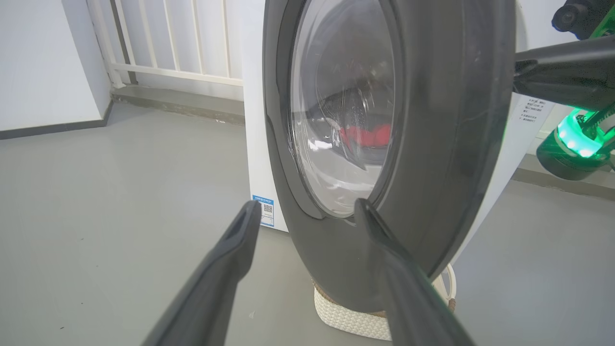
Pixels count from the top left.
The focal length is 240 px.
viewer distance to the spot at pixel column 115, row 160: 106.5cm
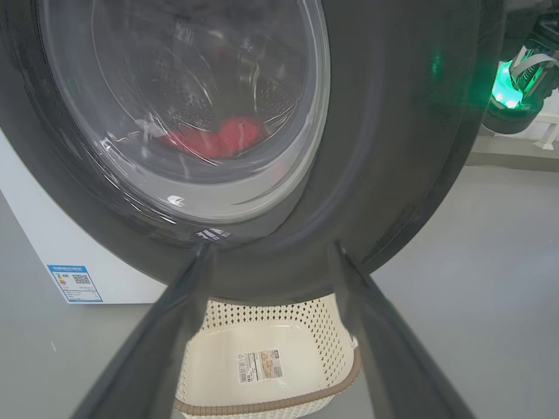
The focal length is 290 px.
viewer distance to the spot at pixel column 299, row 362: 52.4cm
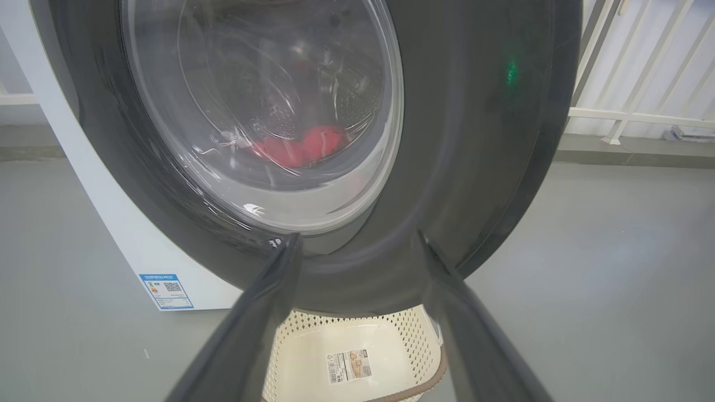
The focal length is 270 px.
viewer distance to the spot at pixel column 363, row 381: 49.5cm
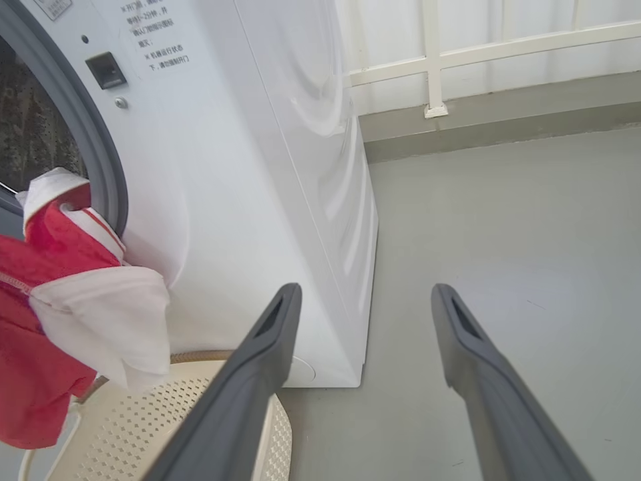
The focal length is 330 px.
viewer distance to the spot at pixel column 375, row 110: 122.0cm
